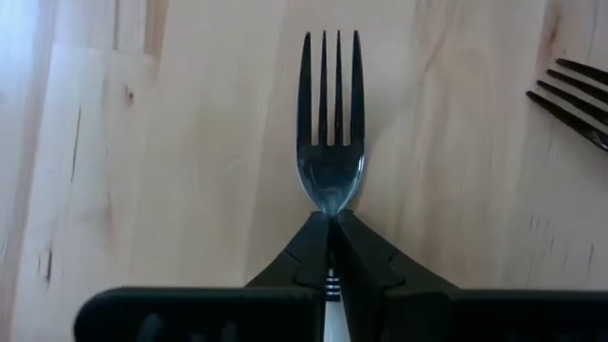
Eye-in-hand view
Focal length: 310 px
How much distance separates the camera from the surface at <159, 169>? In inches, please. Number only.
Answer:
4.4
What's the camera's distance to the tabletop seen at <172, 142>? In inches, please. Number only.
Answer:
4.4
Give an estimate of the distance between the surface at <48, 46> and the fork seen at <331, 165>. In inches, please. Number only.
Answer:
4.4
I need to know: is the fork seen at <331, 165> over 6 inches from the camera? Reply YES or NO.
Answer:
NO.
